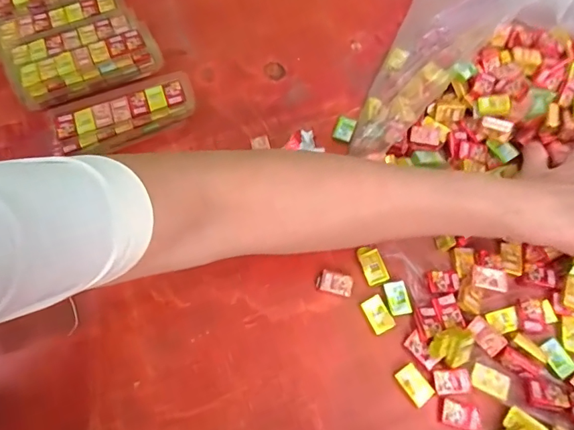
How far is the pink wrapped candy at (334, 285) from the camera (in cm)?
36.1
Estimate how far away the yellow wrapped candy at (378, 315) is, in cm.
34.9
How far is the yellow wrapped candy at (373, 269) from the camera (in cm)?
36.5
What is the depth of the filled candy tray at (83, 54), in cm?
46.3
